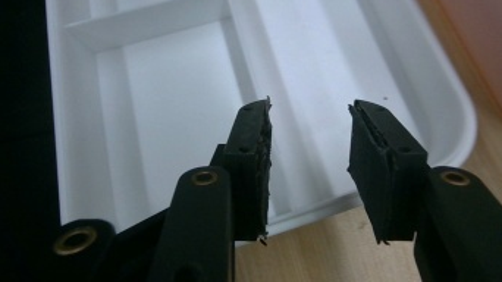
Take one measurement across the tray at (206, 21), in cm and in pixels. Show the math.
Physical size ≈ 16.9 cm
Edge pixels: (53, 81), (458, 81)
Size in pixels = 458 − 53 = 405 px
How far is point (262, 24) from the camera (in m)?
0.171
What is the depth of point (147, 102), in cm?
15.7
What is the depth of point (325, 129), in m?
0.151
